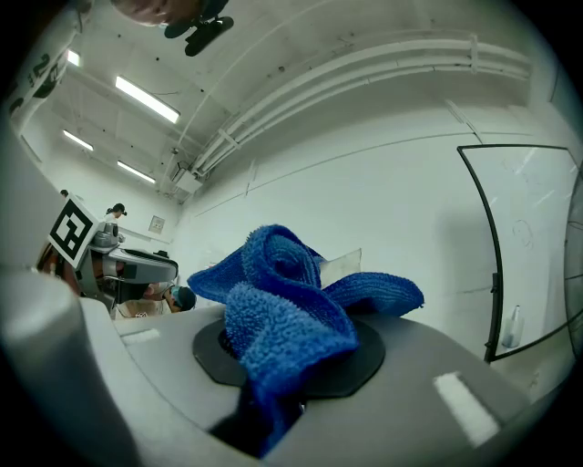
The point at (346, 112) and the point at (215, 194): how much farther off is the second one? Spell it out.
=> One hundred twenty-seven centimetres
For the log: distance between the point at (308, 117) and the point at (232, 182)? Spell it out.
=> One hundred sixty-six centimetres
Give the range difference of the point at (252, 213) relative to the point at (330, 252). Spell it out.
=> Sixty-seven centimetres
